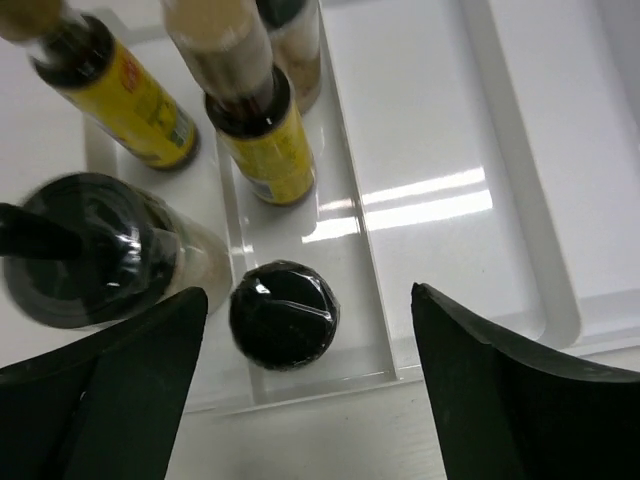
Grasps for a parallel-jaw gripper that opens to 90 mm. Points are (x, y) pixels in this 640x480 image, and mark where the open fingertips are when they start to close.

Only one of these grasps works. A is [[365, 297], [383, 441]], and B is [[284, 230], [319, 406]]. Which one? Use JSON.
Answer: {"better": "B", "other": "misses"}

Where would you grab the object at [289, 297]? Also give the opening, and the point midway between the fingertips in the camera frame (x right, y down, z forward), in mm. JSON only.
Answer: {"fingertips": [[281, 249], [298, 387]], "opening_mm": 69, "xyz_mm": [-16, 37, 198]}

